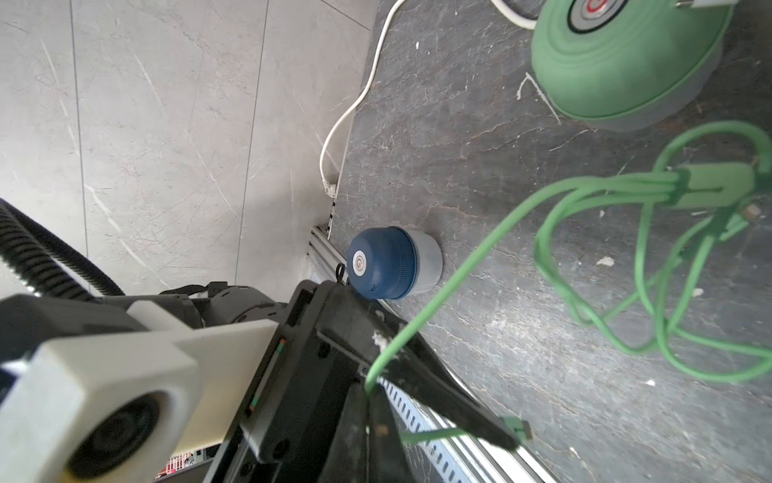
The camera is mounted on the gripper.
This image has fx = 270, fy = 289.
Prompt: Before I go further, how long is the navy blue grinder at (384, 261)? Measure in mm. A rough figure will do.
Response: About 129 millimetres

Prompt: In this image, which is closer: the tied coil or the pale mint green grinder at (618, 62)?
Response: The pale mint green grinder

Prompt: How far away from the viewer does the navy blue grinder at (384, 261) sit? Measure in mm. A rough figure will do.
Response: About 318 millimetres

